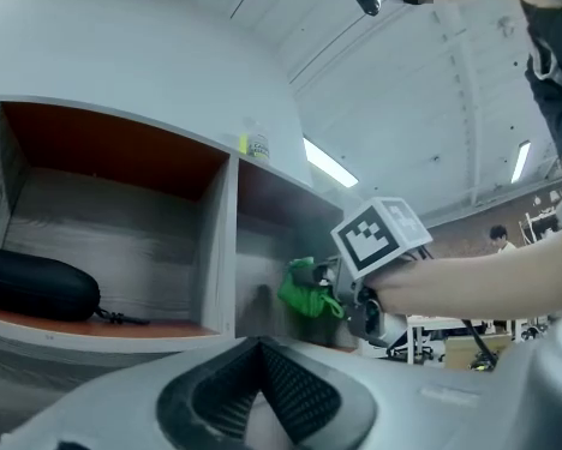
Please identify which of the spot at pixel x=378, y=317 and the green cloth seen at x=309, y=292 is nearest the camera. the spot at pixel x=378, y=317
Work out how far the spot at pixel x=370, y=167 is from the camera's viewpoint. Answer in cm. 250.0 centimetres
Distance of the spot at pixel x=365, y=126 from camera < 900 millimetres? no
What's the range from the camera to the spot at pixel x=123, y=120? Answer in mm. 137 millimetres
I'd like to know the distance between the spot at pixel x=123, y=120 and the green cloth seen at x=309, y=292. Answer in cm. 33.5 centimetres
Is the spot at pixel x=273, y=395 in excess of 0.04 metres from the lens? yes
